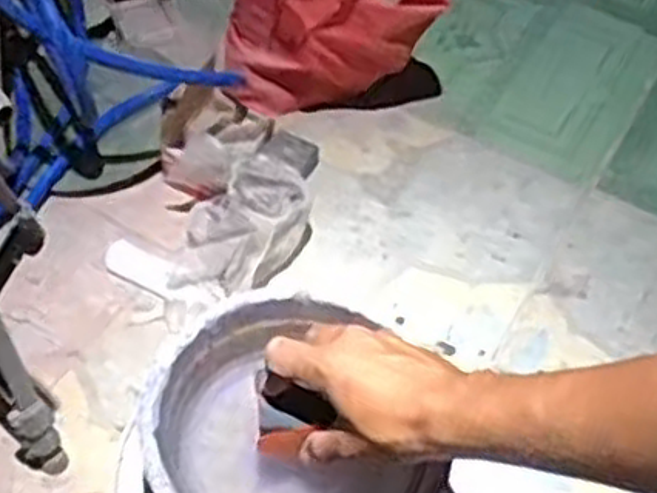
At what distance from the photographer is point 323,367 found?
0.604 meters

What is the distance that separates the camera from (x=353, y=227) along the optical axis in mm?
1275

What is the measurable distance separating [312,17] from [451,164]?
275 mm

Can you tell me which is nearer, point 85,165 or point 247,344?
point 247,344

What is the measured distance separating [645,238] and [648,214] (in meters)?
0.043

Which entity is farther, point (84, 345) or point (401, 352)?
point (84, 345)

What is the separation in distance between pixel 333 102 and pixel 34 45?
0.409 meters

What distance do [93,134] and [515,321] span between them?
593 mm

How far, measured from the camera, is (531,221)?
4.267 feet

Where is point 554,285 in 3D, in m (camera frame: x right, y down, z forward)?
(0.276, 0.048, 1.230)

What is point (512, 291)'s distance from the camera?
48.12 inches

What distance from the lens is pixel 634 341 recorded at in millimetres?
1220

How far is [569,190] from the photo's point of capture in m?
1.335

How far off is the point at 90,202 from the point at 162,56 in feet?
1.104

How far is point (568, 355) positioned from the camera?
1208mm

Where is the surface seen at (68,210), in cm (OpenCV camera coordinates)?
(-32.5, -4.5, 124.5)

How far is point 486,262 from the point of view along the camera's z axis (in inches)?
49.62

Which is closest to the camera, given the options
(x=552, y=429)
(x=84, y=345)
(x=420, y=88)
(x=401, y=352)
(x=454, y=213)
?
(x=552, y=429)

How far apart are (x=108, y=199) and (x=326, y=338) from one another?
0.700 metres

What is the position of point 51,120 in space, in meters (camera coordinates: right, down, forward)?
(-0.367, -0.166, 1.314)

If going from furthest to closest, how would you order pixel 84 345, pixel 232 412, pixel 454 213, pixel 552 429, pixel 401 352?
pixel 454 213
pixel 84 345
pixel 232 412
pixel 401 352
pixel 552 429

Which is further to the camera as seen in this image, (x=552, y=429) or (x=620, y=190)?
(x=620, y=190)

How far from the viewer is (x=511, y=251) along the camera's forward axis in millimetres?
1271
